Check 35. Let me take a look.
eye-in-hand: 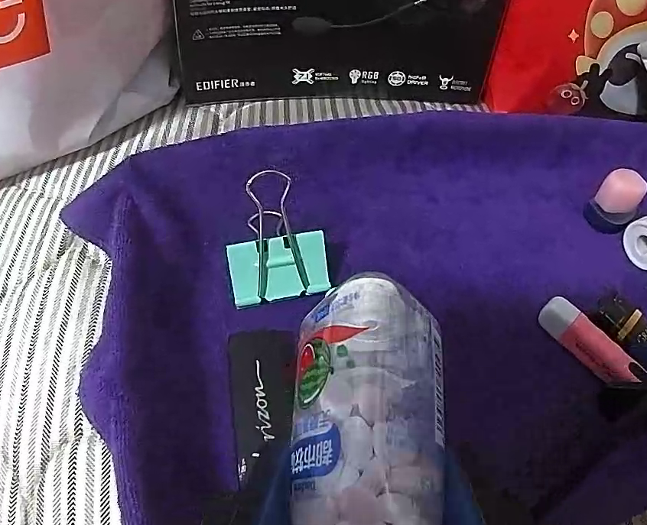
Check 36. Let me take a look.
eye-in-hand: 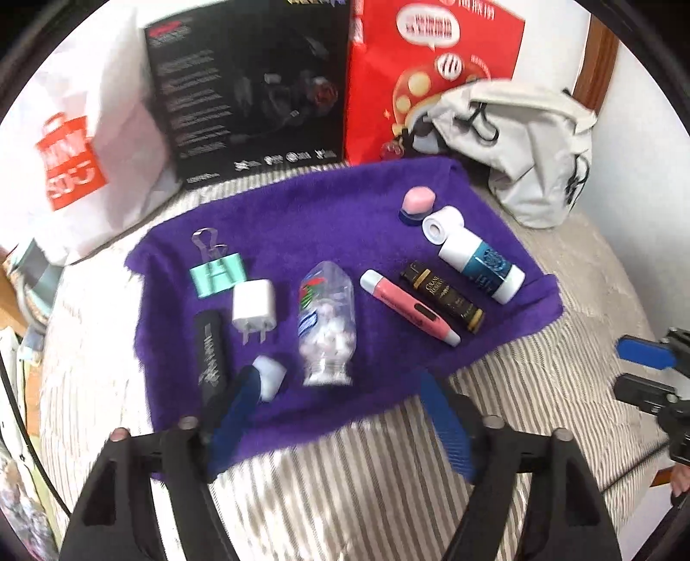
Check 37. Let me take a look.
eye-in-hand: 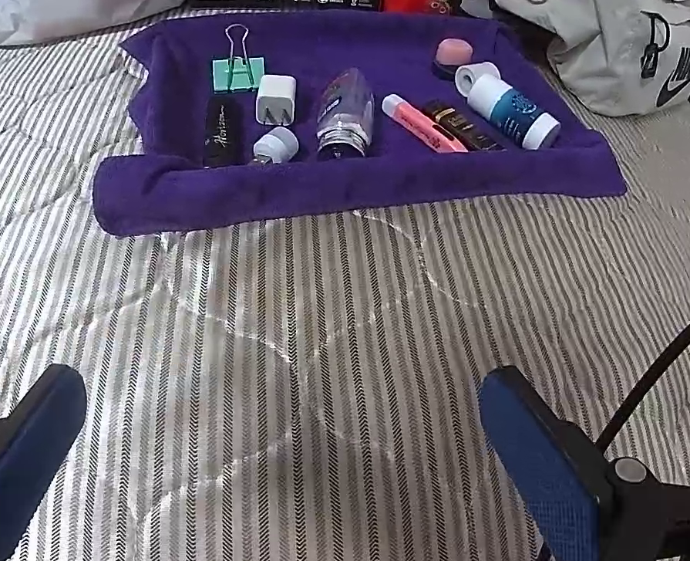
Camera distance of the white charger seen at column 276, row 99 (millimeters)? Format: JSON {"value_mm": 312}
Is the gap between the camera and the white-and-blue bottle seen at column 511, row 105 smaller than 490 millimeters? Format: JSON {"value": true}
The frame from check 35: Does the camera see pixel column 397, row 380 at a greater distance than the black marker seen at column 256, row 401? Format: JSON {"value": false}
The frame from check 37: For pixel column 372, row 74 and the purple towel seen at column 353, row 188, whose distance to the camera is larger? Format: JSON {"value": "pixel column 372, row 74"}
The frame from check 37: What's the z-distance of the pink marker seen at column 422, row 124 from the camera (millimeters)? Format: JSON {"value_mm": 333}
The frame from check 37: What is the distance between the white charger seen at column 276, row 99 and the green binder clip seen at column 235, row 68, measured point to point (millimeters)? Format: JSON {"value_mm": 61}
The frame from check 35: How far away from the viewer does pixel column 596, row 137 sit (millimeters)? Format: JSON {"value_mm": 261}
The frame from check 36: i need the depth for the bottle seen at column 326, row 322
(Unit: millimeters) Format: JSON {"value_mm": 166}
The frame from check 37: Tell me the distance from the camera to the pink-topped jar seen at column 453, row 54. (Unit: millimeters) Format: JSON {"value_mm": 381}
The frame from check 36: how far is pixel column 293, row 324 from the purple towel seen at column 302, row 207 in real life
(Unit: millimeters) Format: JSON {"value_mm": 122}
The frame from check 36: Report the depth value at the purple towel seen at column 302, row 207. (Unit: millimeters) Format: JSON {"value_mm": 249}
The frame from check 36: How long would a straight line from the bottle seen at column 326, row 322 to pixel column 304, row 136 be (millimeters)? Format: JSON {"value_mm": 234}
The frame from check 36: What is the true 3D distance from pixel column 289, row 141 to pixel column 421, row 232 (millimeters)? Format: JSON {"value_mm": 187}
